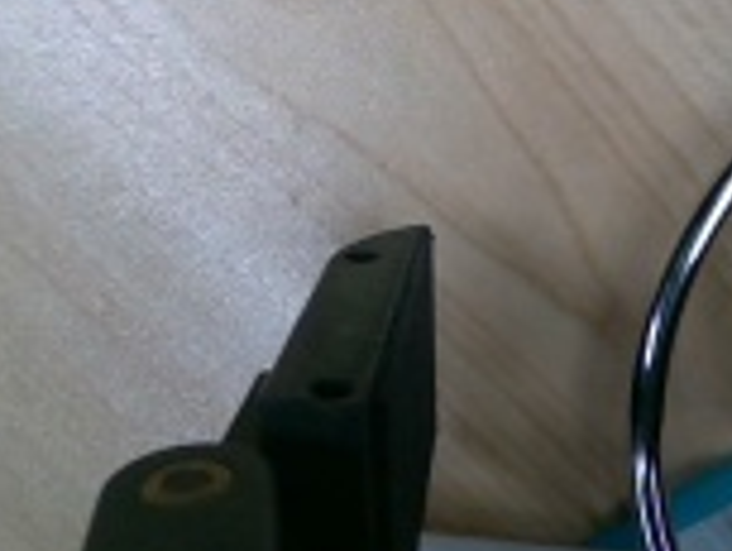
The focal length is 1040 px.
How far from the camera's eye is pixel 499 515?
0.120m

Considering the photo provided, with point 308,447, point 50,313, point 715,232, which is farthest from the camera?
point 50,313

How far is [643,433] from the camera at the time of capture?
10.3cm

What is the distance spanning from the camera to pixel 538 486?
0.119 meters

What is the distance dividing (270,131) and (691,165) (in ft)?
0.150

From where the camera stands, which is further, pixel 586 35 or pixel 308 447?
pixel 586 35

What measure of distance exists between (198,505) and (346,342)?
17 mm

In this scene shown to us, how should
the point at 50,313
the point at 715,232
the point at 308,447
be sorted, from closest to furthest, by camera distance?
the point at 308,447 → the point at 715,232 → the point at 50,313

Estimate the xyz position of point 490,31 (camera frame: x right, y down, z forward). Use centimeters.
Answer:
(1.3, -2.6, 10.9)

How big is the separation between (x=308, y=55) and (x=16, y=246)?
0.039 meters

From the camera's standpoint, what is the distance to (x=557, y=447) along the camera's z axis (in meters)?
0.117

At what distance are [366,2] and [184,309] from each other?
40mm

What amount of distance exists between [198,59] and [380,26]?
0.020 metres

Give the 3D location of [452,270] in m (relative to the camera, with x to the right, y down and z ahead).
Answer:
(0.010, -0.001, 0.115)

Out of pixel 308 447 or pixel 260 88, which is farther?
pixel 260 88

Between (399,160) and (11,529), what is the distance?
65 mm

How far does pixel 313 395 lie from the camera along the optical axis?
7.2cm

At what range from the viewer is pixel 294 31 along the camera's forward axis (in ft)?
0.369

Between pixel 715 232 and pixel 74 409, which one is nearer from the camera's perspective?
pixel 715 232

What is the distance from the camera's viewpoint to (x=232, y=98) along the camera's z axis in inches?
4.54

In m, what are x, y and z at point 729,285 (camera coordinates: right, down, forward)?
(0.040, 0.001, 0.110)

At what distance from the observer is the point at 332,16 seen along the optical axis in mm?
112

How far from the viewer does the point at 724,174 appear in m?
0.104
